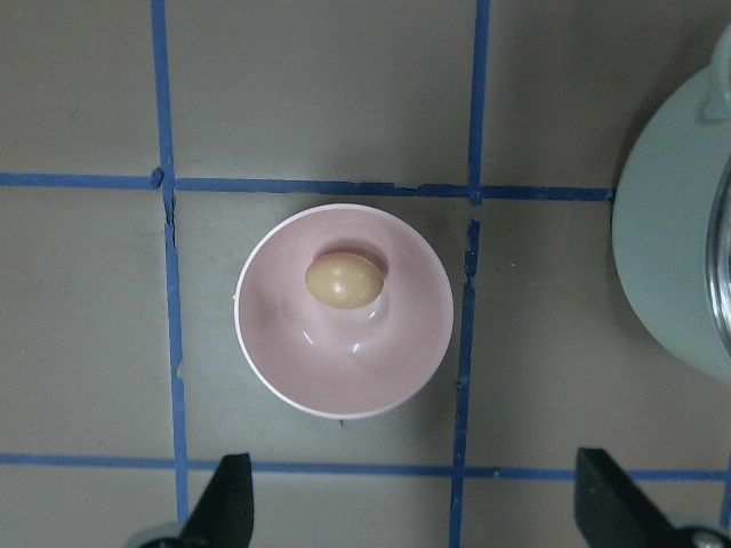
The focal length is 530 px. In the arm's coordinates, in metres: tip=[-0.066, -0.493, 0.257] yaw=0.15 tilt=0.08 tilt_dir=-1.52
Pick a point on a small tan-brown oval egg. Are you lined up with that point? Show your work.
Small tan-brown oval egg: at (344, 280)
Spot straight below the gripper: (387, 287)
Gap right in the picture ≈ -0.031 m
Gap up in the picture ≈ 0.013 m
Picture right, in the arm's axes = (cos(yaw), sin(yaw)) = (cos(0.15), sin(0.15)) = (0.989, 0.149)
Picture up, in the arm's axes = (-sin(yaw), cos(yaw)) = (-0.149, 0.989)
Move = gap right * picture right + gap up * picture up = -0.031 * (0.989, 0.149) + 0.013 * (-0.149, 0.989) = (-0.033, 0.008) m
New position = tip + move = (-0.066, -0.493) + (-0.033, 0.008) = (-0.099, -0.485) m
Distance to move = sqrt((-0.033)^2 + 0.008^2) = 0.034 m
Lined up (within 0.02 m)? 0.034 >= 0.02, so no
